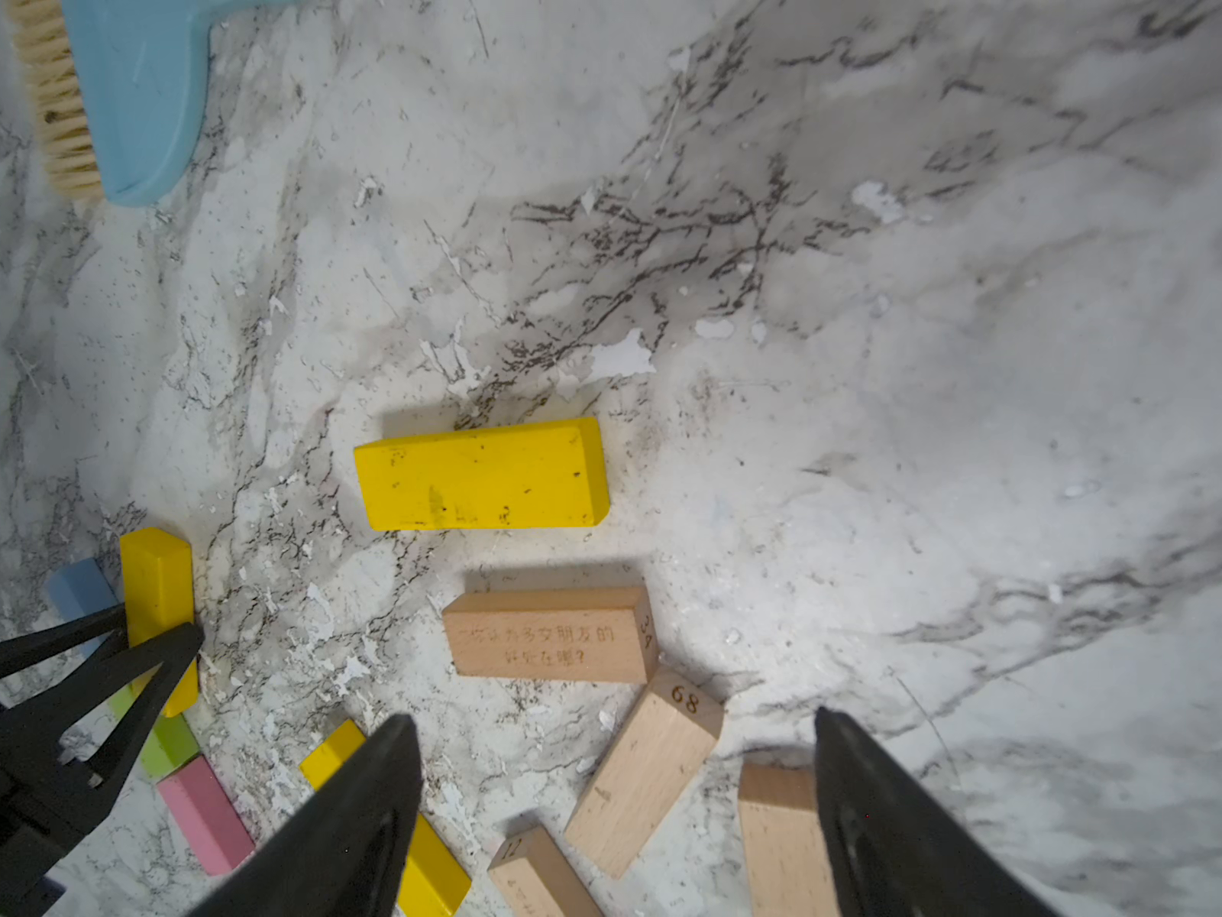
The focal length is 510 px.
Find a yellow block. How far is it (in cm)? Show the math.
Pixel: (520, 475)
Opposite edges: (476, 430), (487, 528)
Size in the image = √((487 - 476)² + (528 - 430)²) = 99 px
Real size ≈ 3.1 cm
Depth = focal length × real size / size in the image = 510 × 3.1 / 99 = 16.0 cm
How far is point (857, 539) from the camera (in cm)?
14.3
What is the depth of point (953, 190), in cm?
11.8
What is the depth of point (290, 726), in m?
0.26
